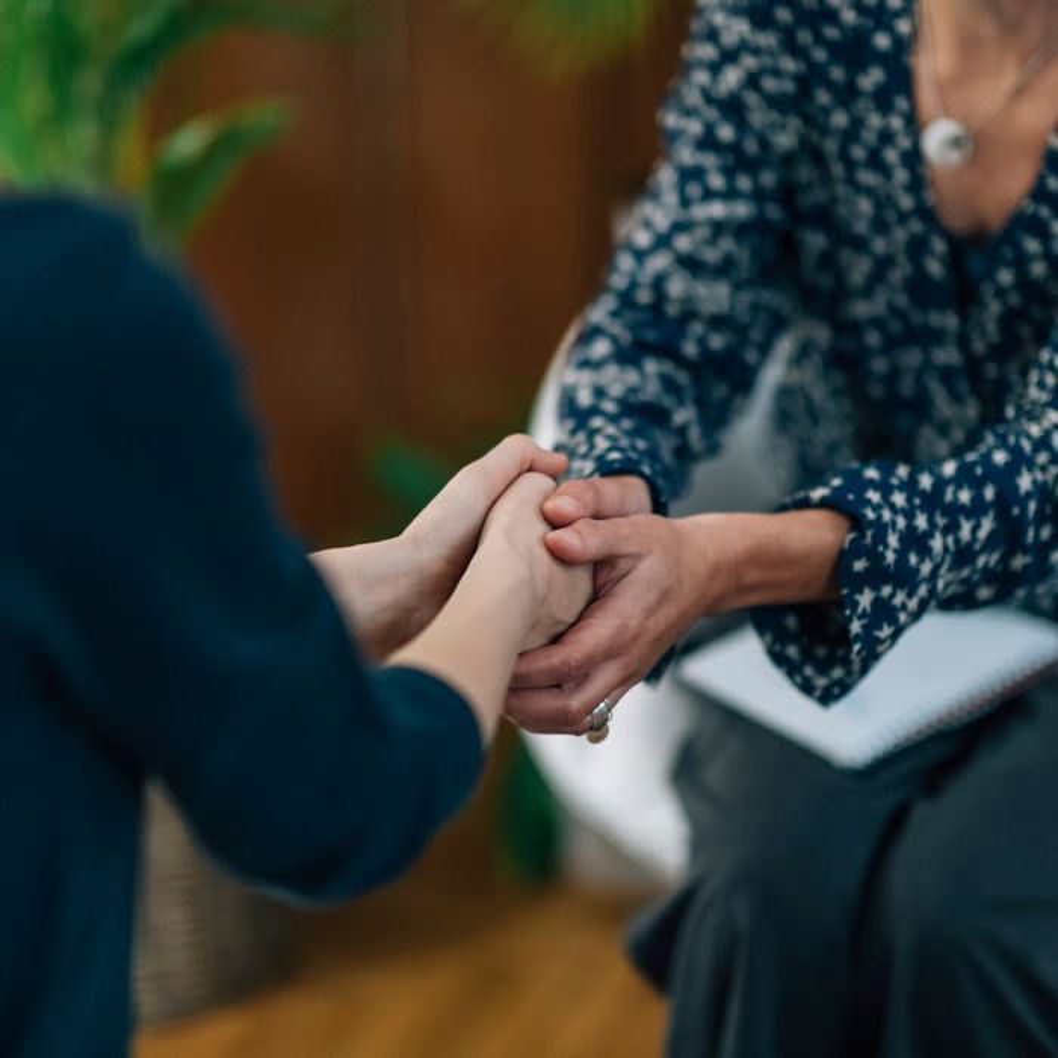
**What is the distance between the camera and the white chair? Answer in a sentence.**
The camera is 1.90 metres from the white chair.

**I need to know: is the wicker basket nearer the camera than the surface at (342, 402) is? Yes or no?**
Yes.

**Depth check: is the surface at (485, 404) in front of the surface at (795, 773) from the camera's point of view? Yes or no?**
No.

